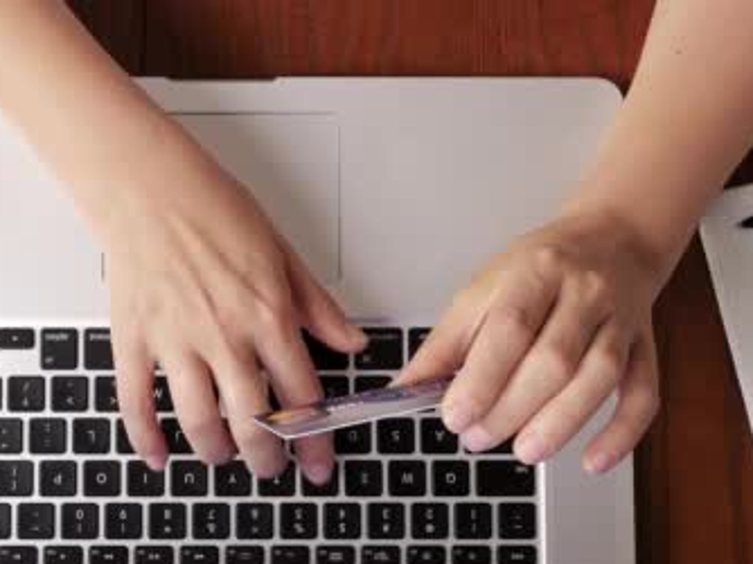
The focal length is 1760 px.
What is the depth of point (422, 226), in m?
0.799
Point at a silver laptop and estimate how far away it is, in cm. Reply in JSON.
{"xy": [190, 549], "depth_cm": 77.8}
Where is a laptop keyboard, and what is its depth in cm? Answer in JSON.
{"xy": [190, 515], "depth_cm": 77.8}
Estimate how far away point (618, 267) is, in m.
0.738
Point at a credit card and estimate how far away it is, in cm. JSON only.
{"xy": [352, 409], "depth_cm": 68.7}
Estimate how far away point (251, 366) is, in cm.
73.6
